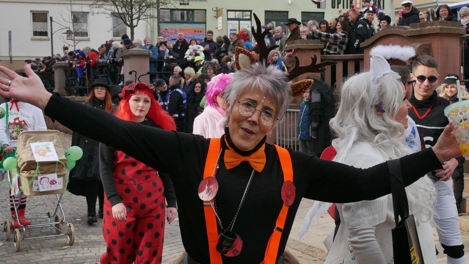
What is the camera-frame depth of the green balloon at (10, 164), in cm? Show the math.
Opposite edges: (2, 163), (17, 163)
True size parallel to the image plane ≈ 17.9 cm
Size in the image = 17 - 2 = 15 px
Focal length ≈ 540 px
Depth = focal length * true size / size in the image = 540 * 17.9 / 15 = 644.4 cm
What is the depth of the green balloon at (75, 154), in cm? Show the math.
Opposite edges: (66, 153), (83, 153)
True size parallel to the image plane ≈ 21.1 cm
Size in the image = 83 - 66 = 17 px
Depth = focal length * true size / size in the image = 540 * 21.1 / 17 = 670.2 cm
